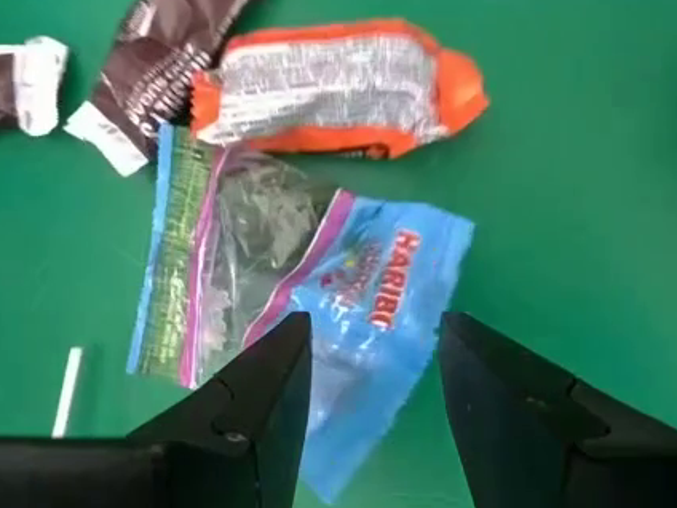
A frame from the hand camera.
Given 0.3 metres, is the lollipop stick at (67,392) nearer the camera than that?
yes
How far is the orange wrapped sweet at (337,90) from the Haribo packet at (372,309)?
0.053 metres
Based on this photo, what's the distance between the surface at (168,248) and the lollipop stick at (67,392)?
0.055 metres
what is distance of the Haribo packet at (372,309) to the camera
0.124 metres
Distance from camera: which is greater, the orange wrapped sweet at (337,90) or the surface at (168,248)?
the surface at (168,248)
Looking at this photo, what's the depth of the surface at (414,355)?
0.121 metres
